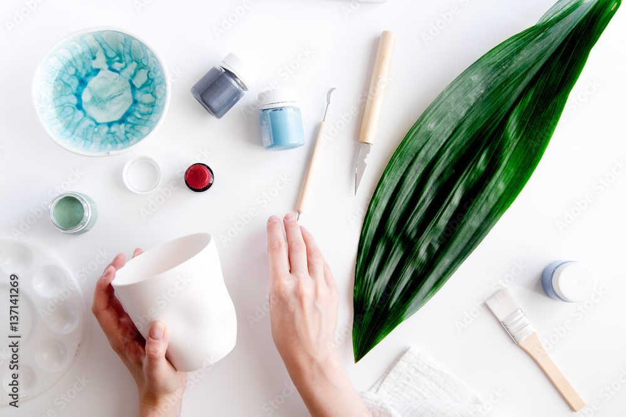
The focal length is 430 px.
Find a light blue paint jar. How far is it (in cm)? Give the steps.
Pixel: (280, 120)
Opposite edges: (276, 90), (285, 149)
Size in the image = √((285 - 276)² + (149 - 90)²) = 60 px
True size ≈ 6.7 cm
Depth = focal length · true size / size in the image = 430 · 6.7 / 60 = 48.0 cm
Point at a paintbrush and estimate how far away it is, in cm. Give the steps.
Pixel: (531, 343)
Opposite edges: (494, 294), (580, 408)
Size in the image = √((580 - 494)² + (408 - 294)²) = 143 px
True size ≈ 17.5 cm
Depth = focal length · true size / size in the image = 430 · 17.5 / 143 = 52.6 cm
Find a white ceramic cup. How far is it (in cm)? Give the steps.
Pixel: (181, 299)
Opposite edges: (151, 249), (217, 359)
Size in the image = √((217 - 151)² + (359 - 249)²) = 128 px
True size ≈ 11.9 cm
Depth = focal length · true size / size in the image = 430 · 11.9 / 128 = 40.0 cm
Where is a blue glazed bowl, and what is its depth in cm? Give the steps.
Pixel: (101, 92)
Opposite edges: (35, 102), (168, 81)
Size in the image = √((168 - 35)² + (102 - 81)²) = 135 px
True size ≈ 14.1 cm
Depth = focal length · true size / size in the image = 430 · 14.1 / 135 = 44.9 cm
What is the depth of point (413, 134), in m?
0.51
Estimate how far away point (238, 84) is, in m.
0.48
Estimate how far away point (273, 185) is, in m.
0.52
